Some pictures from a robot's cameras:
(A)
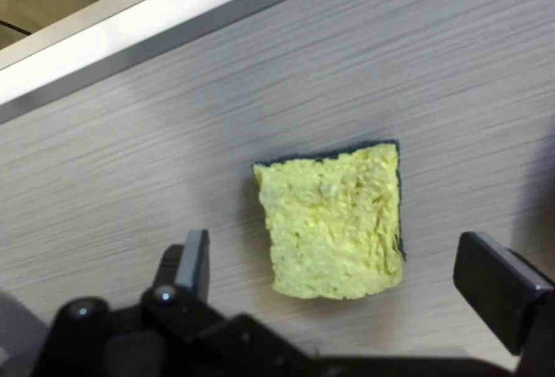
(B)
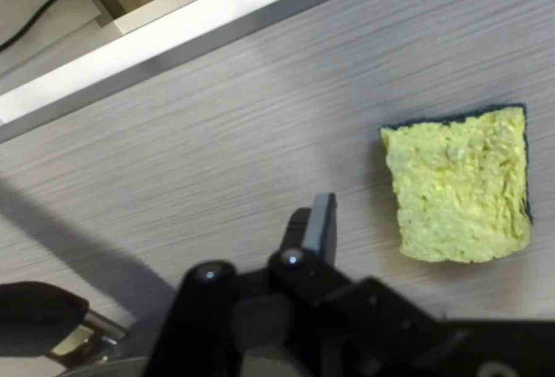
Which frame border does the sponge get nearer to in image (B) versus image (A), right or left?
right
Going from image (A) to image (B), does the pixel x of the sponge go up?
yes
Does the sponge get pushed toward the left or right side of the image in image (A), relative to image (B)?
left
